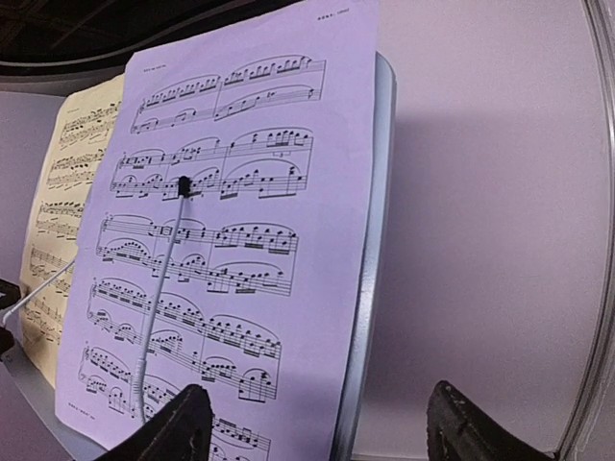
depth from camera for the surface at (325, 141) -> 5.5 inches
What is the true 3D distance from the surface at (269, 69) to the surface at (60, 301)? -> 9.6 inches
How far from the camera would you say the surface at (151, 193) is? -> 7.1 inches
